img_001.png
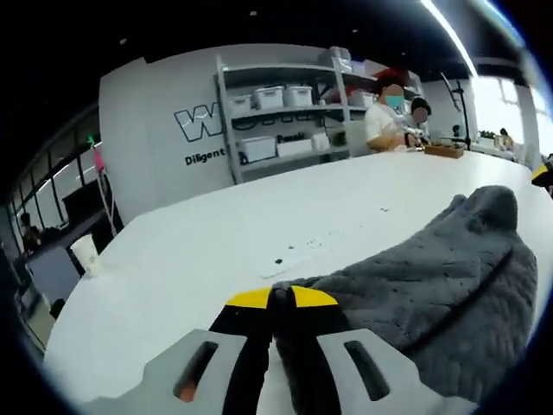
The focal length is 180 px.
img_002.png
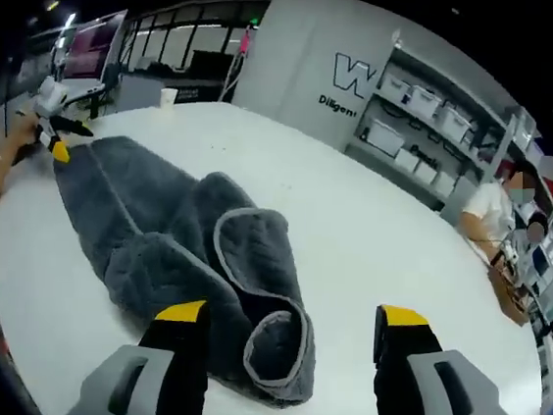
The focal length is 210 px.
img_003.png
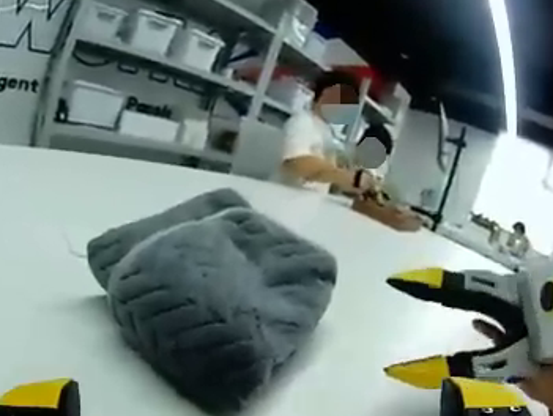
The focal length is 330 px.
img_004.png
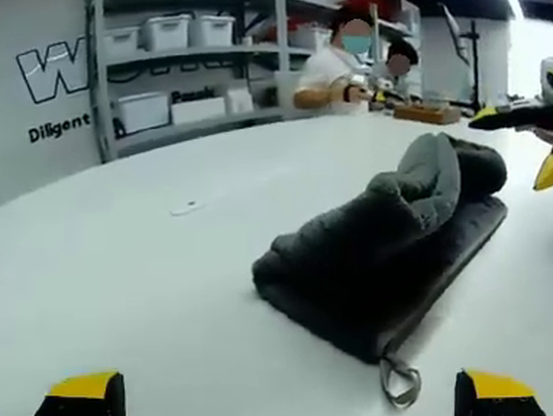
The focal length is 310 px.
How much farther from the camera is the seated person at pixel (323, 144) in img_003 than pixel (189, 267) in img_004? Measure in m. 1.32
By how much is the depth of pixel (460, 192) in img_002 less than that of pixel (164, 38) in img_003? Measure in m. 0.79
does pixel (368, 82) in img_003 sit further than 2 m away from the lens yes
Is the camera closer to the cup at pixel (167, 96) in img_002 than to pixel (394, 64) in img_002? yes
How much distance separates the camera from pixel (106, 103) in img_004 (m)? 1.61
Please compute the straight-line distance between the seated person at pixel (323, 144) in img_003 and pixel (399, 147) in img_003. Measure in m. 4.38
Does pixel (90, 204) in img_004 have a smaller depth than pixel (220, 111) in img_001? yes
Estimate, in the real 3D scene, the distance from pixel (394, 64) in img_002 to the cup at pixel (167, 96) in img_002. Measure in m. 2.39
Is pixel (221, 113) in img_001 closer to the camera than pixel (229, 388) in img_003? no
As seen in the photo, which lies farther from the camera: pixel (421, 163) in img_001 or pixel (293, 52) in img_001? pixel (293, 52) in img_001
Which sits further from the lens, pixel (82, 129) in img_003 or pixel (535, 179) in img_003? pixel (535, 179) in img_003
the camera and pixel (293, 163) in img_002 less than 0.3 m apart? no
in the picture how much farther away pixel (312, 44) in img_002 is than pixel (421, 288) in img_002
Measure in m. 1.63
